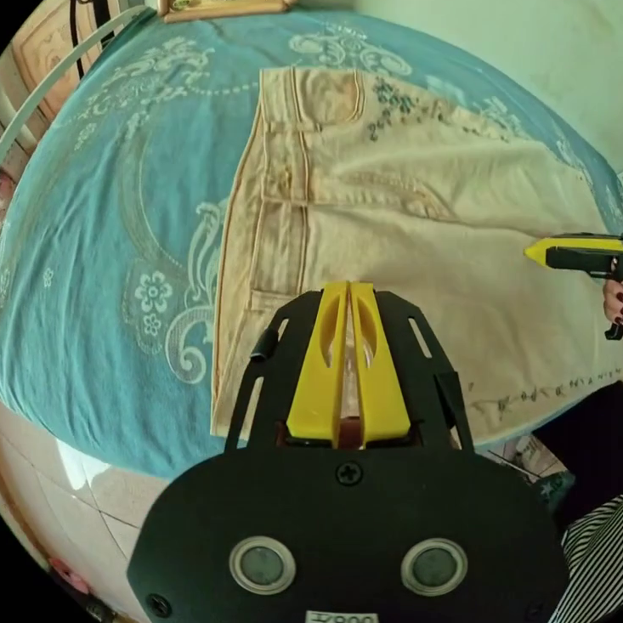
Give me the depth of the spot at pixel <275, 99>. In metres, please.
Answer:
Somewhere near 0.252 metres.
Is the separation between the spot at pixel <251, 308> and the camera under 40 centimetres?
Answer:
Yes.
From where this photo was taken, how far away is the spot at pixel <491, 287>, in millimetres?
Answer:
243 millimetres, roughly.
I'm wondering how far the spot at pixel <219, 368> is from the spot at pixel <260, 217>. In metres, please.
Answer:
Close to 0.150 metres.
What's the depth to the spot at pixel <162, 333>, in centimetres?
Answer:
Somewhere near 21.1 centimetres.
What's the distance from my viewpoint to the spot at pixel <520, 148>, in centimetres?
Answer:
31.1 centimetres.
